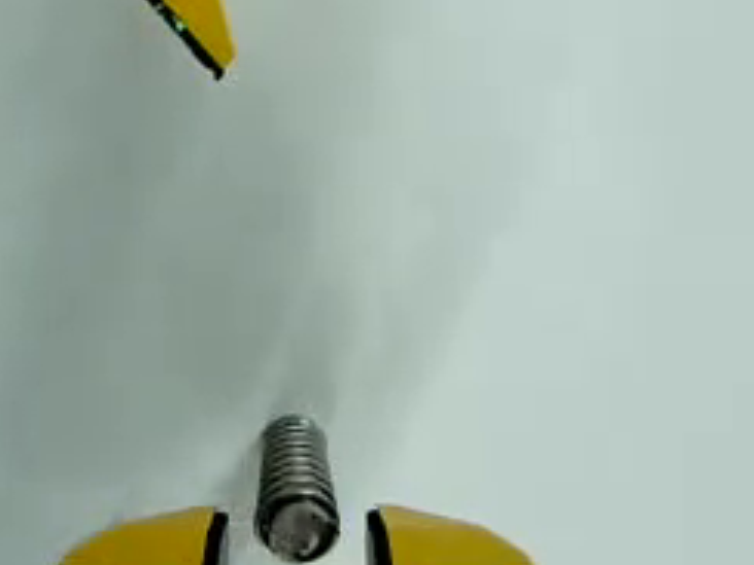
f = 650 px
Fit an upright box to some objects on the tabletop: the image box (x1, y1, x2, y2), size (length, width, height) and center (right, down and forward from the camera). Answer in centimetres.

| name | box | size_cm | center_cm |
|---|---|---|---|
| metal spring | [253, 414, 340, 565] | [1.5, 1.4, 5.9] | [-1.8, 4.4, 14.2] |

